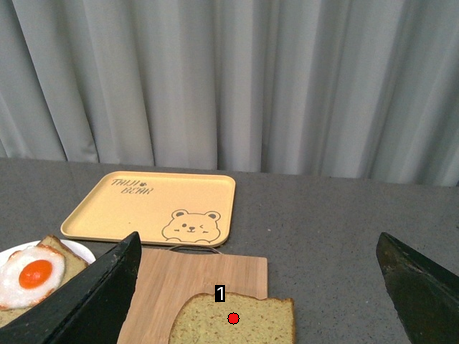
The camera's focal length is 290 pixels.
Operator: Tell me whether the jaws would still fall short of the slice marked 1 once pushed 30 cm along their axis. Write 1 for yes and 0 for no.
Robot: 0
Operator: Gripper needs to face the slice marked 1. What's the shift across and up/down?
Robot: left by 0.4 cm / down by 25.8 cm
